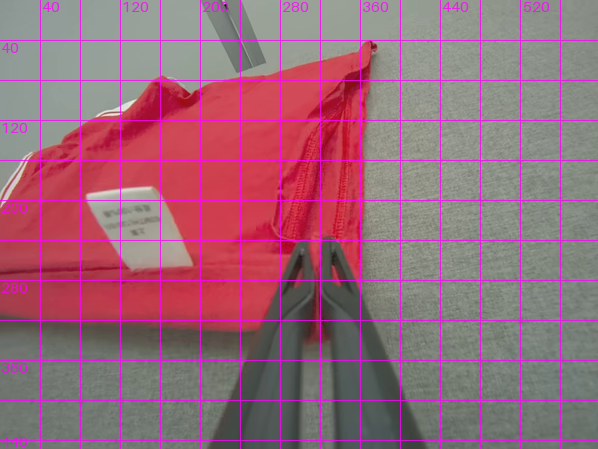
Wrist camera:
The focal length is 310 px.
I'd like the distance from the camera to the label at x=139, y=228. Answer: The distance between the camera and the label at x=139, y=228 comes out to 158 mm.
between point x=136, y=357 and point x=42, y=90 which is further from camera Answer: In this photo, of point x=136, y=357 and point x=42, y=90, the more distant one is point x=42, y=90.
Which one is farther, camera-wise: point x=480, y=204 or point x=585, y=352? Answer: In this photo, of point x=480, y=204 and point x=585, y=352, the more distant one is point x=480, y=204.
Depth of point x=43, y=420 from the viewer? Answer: The distance between the camera and point x=43, y=420 comes out to 173 mm.
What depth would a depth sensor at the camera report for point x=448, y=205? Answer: From where the picture was taken, point x=448, y=205 is about 163 mm away.
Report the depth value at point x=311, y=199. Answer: The estimated depth of point x=311, y=199 from the camera is 188 mm.
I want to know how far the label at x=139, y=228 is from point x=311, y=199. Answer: The Euclidean distance from the label at x=139, y=228 to point x=311, y=199 measures 96 mm.
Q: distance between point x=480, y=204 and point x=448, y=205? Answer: The straight-line distance between point x=480, y=204 and point x=448, y=205 is 16 mm.
